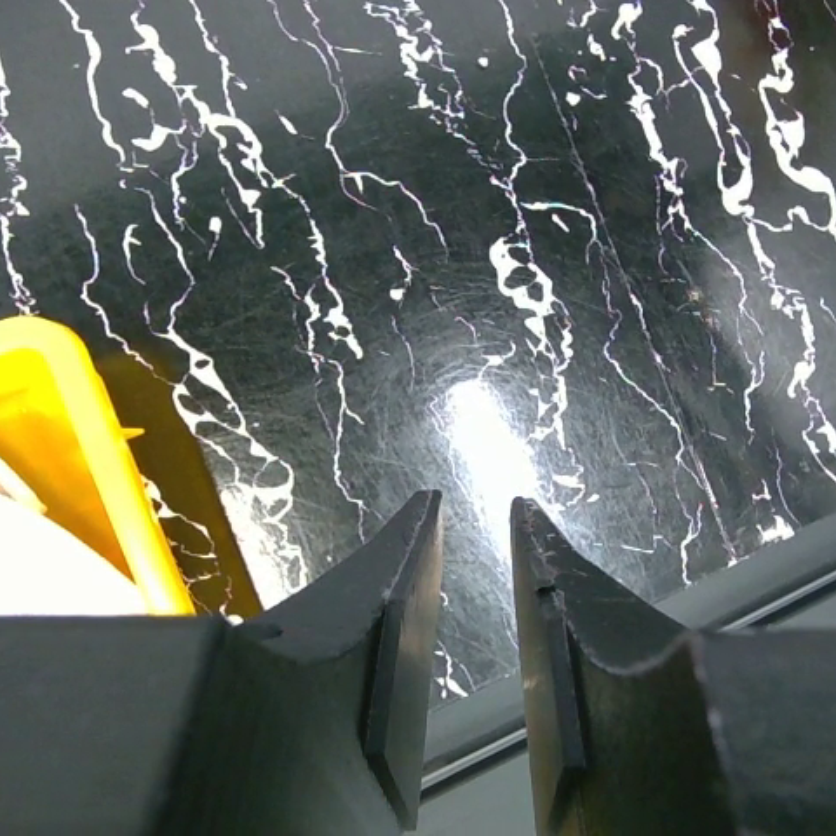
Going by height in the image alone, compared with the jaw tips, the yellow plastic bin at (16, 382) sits higher.
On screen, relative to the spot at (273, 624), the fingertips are higher.
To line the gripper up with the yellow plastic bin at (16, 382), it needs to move 7.7 in left.
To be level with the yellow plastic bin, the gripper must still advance 4.5 in.
